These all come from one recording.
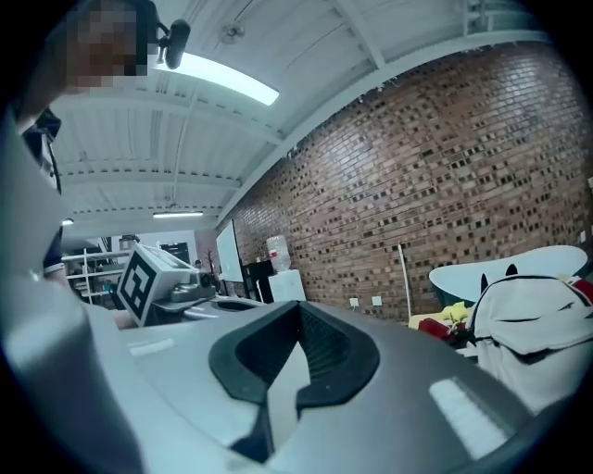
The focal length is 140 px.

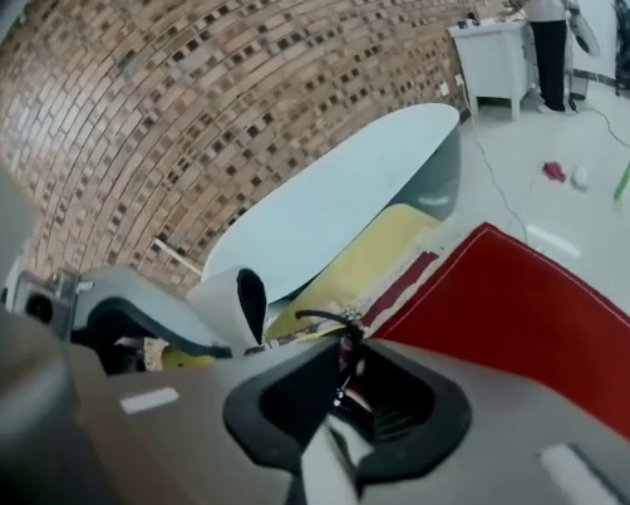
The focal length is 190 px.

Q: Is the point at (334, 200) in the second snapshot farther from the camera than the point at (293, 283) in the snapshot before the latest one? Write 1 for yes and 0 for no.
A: 0
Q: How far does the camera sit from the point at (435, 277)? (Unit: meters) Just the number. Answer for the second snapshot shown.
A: 0.12
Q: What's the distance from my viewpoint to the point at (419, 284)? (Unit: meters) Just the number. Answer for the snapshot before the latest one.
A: 0.93
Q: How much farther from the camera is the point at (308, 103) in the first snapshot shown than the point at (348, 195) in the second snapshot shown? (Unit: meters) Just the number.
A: 0.80
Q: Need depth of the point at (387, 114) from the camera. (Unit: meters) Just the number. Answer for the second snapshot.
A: 0.93
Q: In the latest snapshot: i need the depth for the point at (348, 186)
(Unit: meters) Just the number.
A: 0.64
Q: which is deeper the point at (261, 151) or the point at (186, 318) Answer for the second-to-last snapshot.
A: point at (261, 151)
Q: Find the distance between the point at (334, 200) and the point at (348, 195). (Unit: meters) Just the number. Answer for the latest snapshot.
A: 0.05
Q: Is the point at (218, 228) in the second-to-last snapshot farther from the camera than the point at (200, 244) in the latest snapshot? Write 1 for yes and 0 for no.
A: 1
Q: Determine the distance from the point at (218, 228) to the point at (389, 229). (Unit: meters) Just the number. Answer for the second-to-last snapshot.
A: 3.95
